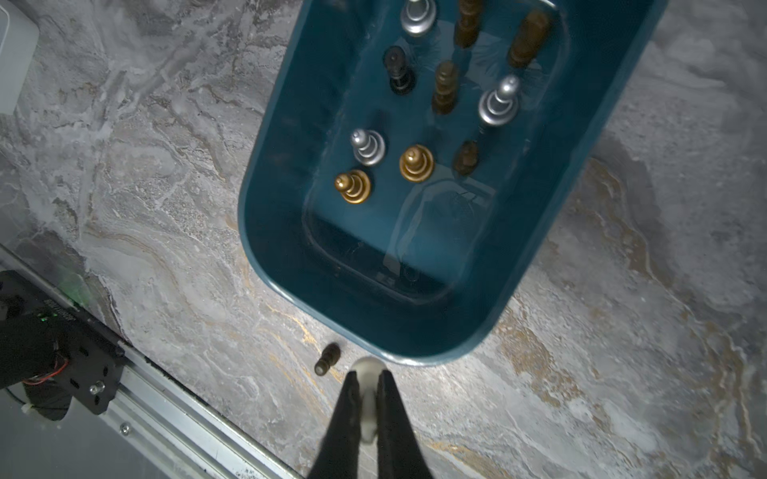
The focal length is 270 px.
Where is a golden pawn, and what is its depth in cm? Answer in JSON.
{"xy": [416, 160], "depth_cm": 17.3}
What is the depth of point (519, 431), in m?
0.198
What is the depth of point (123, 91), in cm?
26.0
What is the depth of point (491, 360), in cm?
20.0
